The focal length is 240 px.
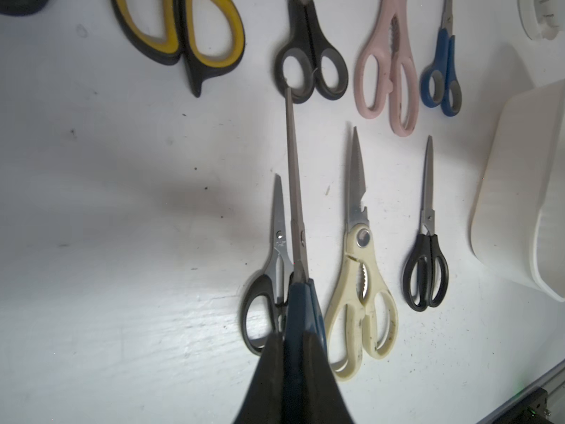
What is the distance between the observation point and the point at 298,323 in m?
0.095

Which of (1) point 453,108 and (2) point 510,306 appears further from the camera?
(2) point 510,306

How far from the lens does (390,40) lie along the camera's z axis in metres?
0.210

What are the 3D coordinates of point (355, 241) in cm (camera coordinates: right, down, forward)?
(6.0, 2.2, 19.3)

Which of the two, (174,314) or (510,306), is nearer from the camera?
(174,314)

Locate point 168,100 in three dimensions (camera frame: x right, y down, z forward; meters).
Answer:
(-0.065, -0.060, 0.139)

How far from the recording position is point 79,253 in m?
0.127

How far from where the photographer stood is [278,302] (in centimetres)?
17.5

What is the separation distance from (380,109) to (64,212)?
22.6 centimetres

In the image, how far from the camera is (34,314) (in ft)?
0.398

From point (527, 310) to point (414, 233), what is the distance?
0.338m

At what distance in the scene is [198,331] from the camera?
0.509 ft

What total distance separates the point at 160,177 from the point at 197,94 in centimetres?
5.0

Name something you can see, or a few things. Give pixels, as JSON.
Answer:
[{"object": "navy scissors", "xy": [294, 205]}]

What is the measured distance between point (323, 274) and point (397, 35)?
209 millimetres

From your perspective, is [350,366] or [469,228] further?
[469,228]

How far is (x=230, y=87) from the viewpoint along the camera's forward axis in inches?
6.01

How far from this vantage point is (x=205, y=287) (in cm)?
15.5
